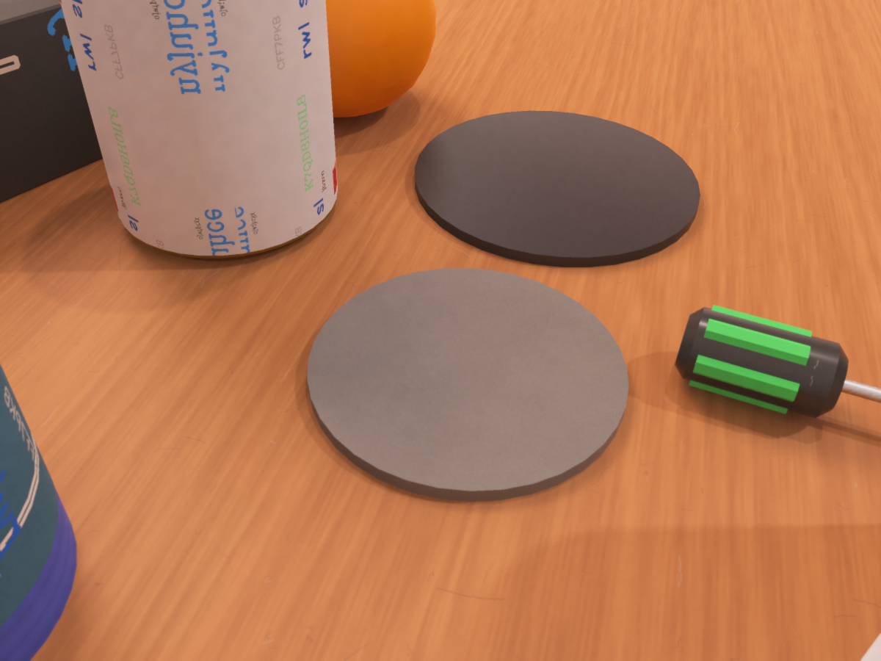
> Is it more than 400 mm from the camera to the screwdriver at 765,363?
no
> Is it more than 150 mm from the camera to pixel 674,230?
yes
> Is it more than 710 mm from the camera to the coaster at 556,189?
no
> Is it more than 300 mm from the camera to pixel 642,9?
yes
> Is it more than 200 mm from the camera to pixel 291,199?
yes
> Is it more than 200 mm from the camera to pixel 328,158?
yes
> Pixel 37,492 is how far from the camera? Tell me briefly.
158 mm.
